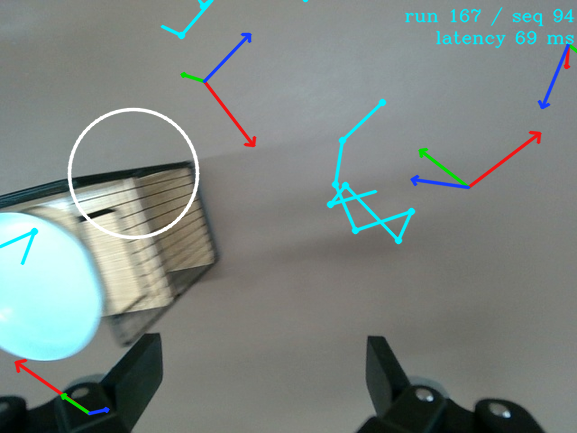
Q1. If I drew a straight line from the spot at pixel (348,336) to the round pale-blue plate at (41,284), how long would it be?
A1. 42.2 cm

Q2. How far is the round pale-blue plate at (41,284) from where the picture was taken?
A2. 41.4 cm

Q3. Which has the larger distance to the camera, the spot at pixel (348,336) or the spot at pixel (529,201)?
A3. the spot at pixel (348,336)

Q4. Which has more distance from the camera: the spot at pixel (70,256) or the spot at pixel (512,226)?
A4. the spot at pixel (512,226)

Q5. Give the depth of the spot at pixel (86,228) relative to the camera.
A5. 39.0 cm

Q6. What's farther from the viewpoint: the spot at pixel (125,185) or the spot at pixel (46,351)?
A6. the spot at pixel (46,351)

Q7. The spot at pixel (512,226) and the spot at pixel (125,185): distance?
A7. 49.0 cm

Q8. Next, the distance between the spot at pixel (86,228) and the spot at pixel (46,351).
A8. 17.3 cm

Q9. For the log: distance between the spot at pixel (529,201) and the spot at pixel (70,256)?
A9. 57.7 cm

